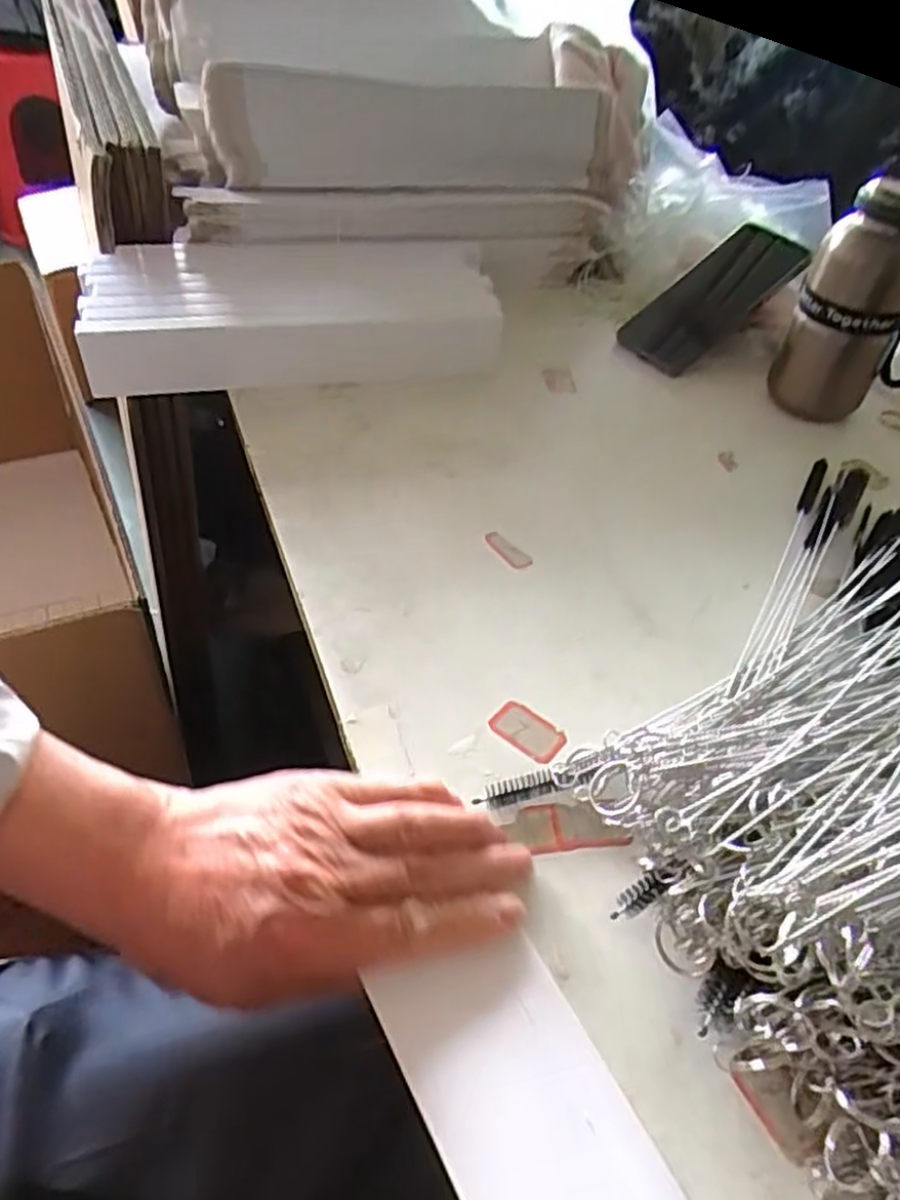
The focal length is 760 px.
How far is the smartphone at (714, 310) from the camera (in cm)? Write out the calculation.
Edges: (642, 361), (790, 238)
Actual span across the view: about 16.1 cm
Apparent span = sqrt((790 - 642)^2 + (361 - 238)^2) = 192 px
Depth = focal length * actual span / apparent span = 760 * 16.1 / 192 = 63.7 cm
